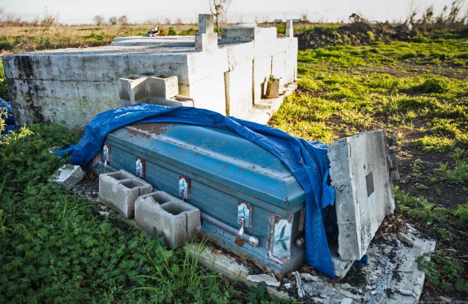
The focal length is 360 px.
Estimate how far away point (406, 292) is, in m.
2.889
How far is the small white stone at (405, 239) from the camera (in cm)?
360.9
